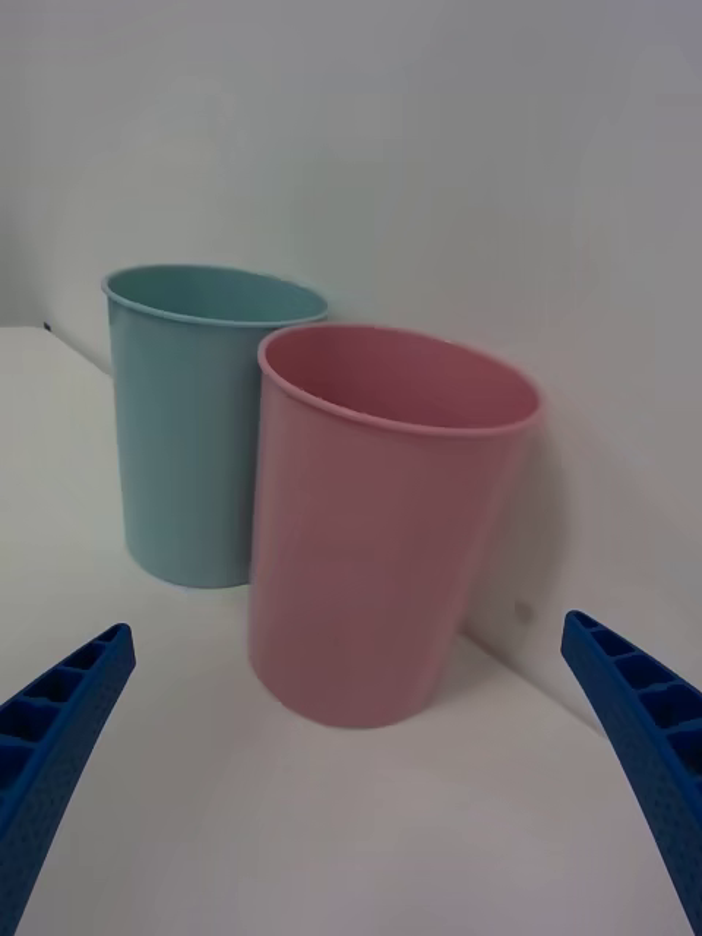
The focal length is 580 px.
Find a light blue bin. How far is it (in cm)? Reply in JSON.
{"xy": [183, 361], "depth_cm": 36.7}
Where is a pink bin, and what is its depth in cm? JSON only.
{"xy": [379, 492], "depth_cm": 28.3}
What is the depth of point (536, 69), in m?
0.321
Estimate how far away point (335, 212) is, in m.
0.446
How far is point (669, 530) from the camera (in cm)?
33.8
